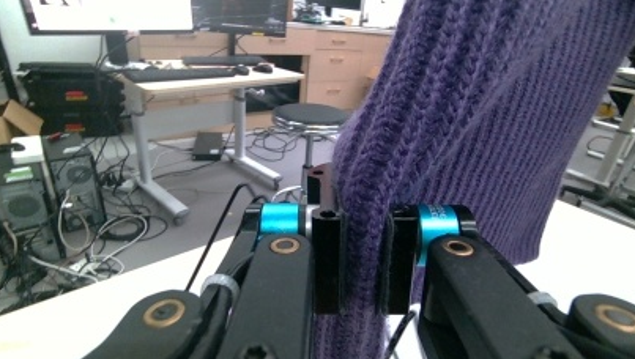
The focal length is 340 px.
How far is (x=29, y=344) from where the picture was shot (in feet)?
1.06

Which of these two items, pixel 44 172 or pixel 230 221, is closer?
pixel 44 172

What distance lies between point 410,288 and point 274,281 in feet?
0.14

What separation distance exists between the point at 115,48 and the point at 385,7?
281.7cm

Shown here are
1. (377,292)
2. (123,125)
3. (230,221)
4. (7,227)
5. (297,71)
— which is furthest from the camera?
(297,71)

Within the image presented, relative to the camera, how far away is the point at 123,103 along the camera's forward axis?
246.4cm

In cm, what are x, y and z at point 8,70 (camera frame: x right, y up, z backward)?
(-195.4, 69.3, -214.0)

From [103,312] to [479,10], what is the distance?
43.6 centimetres

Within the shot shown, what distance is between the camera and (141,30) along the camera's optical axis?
56.88 inches

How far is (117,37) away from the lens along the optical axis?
1460 mm

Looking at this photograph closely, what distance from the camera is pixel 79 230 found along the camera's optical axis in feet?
4.78

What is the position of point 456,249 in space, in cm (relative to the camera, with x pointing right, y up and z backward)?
(3.0, -1.5, -7.3)

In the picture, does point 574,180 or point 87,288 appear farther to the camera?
point 574,180

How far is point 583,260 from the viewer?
1.654ft

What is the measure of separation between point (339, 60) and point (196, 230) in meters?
2.12

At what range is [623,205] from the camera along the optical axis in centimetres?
246.7

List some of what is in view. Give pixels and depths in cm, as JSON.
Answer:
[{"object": "hat", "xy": [456, 106], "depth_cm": 8.2}]

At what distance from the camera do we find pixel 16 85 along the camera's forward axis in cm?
215.6
